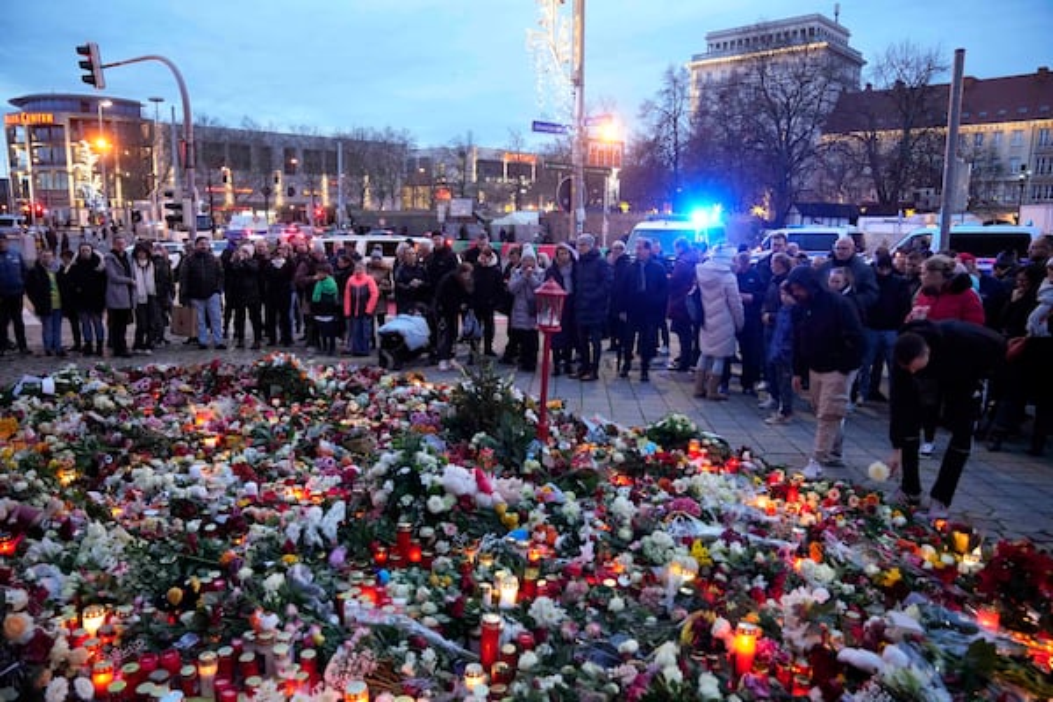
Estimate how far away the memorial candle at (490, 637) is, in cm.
356.8
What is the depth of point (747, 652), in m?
3.498
